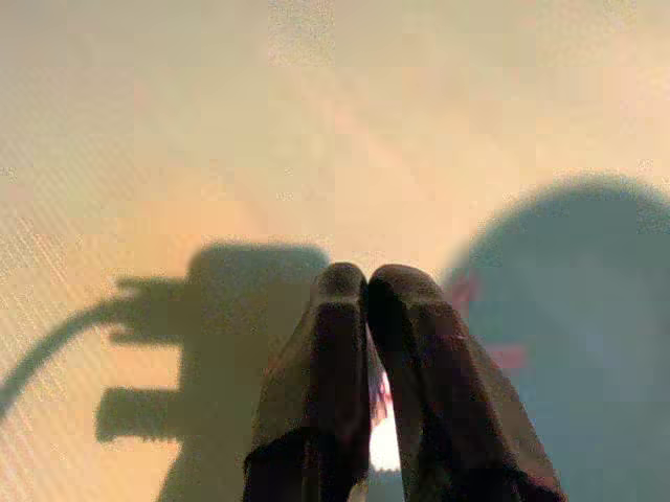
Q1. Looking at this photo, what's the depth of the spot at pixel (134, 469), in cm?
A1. 11.1 centimetres

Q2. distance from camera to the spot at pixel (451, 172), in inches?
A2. 6.4 inches

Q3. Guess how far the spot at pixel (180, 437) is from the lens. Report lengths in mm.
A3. 117 millimetres

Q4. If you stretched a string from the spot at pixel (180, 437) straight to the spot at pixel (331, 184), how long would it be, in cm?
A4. 9.6 centimetres

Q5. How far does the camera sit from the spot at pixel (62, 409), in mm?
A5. 117 millimetres

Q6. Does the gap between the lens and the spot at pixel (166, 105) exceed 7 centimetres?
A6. Yes

